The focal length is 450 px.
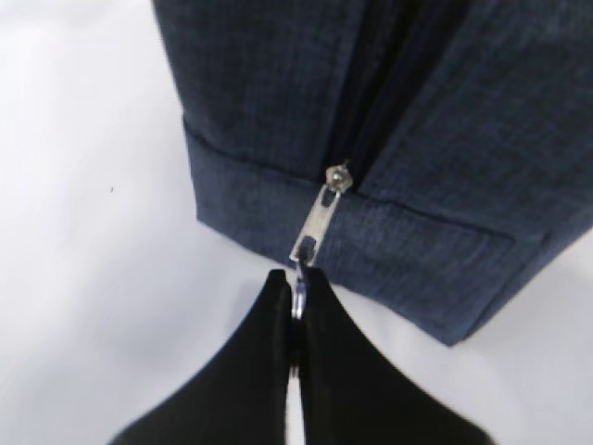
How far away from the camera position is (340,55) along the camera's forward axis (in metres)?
0.082

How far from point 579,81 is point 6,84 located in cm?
29.2

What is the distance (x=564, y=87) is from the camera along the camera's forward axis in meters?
0.067

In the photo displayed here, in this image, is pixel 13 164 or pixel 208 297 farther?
pixel 13 164

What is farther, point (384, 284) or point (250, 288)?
point (250, 288)

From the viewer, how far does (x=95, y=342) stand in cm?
19.4

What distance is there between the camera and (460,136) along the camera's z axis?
8.2 cm

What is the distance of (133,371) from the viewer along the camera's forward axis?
0.187 meters

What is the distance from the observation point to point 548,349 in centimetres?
18.4

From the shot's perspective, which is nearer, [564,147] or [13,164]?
[564,147]

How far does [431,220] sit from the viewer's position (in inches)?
4.35

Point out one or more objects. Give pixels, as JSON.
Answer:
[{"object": "zipper slider", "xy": [315, 223]}]

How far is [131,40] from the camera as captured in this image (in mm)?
274

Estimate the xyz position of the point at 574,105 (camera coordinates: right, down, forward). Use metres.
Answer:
(0.041, -0.015, 0.069)

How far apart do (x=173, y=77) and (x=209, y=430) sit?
0.075m

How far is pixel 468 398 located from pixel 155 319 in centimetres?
13.1

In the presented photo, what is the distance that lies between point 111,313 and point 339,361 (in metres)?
0.152

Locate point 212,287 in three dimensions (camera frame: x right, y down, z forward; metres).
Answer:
(-0.038, 0.037, 0.201)
